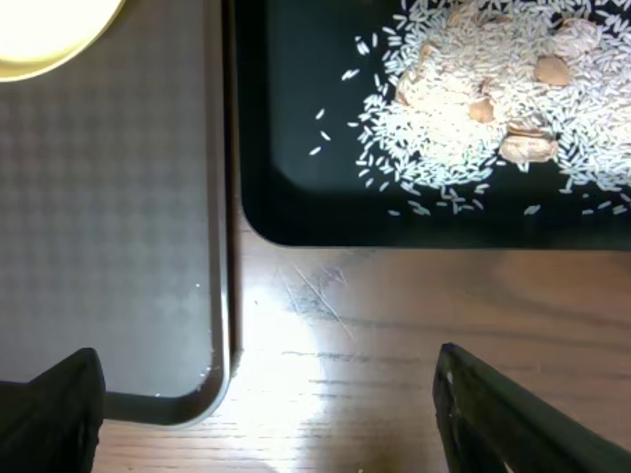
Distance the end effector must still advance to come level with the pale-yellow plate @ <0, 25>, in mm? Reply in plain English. The approach depth from the fingertips to the pale-yellow plate @ <0, 25> is about 226 mm.
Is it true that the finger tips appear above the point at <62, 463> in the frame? Yes.
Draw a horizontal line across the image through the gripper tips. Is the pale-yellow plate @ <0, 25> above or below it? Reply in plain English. The pale-yellow plate @ <0, 25> appears above the gripper tips in the image.
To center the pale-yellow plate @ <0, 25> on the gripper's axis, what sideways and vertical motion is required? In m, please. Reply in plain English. In the tool frame, pointing the fingers straight at the pale-yellow plate @ <0, 25> calls for a shift of 0.161 m left and 0.066 m up.
